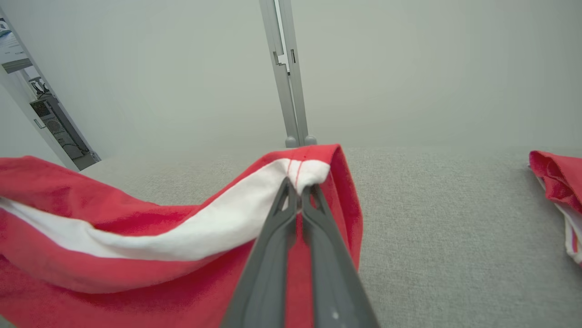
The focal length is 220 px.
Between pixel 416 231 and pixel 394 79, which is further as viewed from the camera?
pixel 394 79

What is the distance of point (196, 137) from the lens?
85.5 centimetres

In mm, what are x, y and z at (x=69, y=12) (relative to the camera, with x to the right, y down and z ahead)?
(-721, -493, 690)

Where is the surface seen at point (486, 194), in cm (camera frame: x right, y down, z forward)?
(21.9, 3.6, 24.6)

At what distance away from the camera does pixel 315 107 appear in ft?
2.23

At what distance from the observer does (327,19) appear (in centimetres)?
54.8

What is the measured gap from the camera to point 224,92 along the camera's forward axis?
2.383 ft

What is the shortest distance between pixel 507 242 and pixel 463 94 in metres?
0.50

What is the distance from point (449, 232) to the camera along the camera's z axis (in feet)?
0.70

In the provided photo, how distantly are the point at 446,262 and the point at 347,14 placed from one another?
55.7 centimetres

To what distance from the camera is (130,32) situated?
68.6 cm

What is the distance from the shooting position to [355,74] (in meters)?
0.60

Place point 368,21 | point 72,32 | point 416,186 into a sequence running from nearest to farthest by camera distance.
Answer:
point 416,186
point 368,21
point 72,32

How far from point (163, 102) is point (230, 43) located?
35.0cm

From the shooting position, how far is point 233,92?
2.360 feet

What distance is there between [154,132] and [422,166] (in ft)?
3.07

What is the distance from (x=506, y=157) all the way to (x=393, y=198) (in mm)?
186

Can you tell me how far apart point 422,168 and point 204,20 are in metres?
0.66

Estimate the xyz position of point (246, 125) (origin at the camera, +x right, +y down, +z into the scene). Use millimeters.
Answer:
(-150, -129, 776)

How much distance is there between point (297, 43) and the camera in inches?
23.48

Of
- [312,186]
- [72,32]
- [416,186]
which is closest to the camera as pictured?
[312,186]

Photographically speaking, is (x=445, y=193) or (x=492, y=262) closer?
(x=492, y=262)

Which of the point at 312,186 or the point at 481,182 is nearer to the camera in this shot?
the point at 312,186
